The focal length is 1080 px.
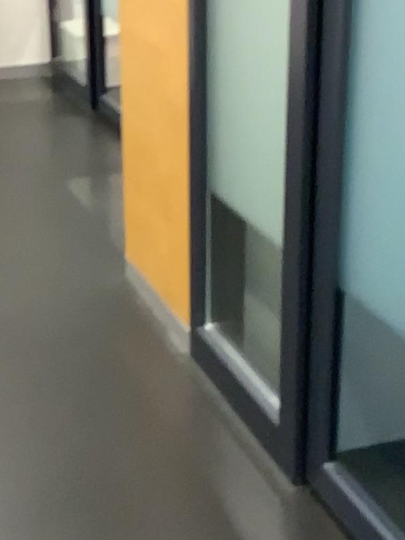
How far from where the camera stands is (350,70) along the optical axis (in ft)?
6.69

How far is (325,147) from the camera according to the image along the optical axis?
205 cm

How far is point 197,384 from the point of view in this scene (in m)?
2.91

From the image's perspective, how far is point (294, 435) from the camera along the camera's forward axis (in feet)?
7.81

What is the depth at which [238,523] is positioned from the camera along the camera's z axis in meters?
2.34

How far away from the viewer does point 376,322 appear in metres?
2.49

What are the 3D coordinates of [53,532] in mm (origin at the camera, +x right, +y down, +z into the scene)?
(-316, 552, 2299)

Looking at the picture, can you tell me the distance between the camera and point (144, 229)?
3220 mm

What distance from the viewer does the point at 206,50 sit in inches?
106

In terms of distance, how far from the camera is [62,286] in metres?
3.44
